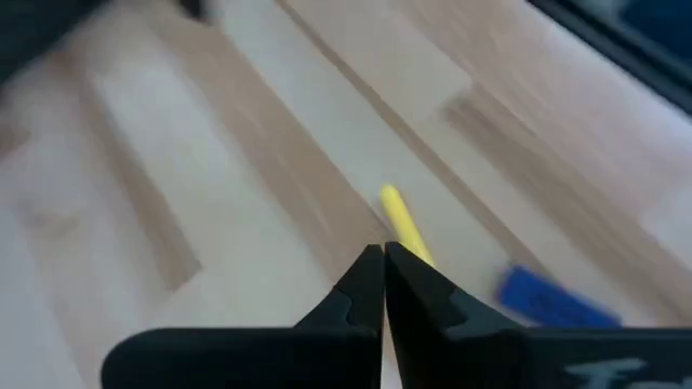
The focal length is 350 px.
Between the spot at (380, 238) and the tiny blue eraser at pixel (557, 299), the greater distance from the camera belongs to the spot at (380, 238).
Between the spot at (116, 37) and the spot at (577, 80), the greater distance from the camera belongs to the spot at (116, 37).
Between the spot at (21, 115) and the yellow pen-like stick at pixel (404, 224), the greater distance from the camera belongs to the spot at (21, 115).
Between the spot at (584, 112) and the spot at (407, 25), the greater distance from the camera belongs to the spot at (407, 25).
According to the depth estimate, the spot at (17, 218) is 220 mm from the camera.
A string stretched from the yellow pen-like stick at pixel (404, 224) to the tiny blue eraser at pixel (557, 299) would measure 70 mm.
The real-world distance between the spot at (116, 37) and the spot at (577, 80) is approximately 294 mm.
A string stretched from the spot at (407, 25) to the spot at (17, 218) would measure 269 mm.
